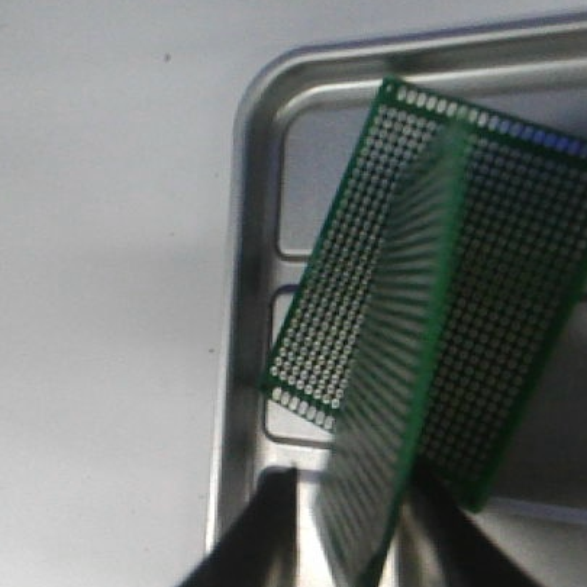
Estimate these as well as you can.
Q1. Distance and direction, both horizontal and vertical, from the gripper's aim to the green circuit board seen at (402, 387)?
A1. The lateral and vertical move bringing the gripper in line with the green circuit board is 0.8 centimeters right and 2.4 centimeters up.

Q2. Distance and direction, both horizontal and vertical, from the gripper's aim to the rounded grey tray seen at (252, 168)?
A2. The lateral and vertical move bringing the gripper in line with the rounded grey tray is 2.3 centimeters left and 4.5 centimeters up.

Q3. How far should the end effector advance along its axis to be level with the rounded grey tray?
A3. Moving straight along its axis, the tool tip reaches the level of the rounded grey tray after 8.3 centimeters.

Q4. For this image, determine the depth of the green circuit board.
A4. From the viewpoint of this photo, the green circuit board is 10.9 centimeters away.

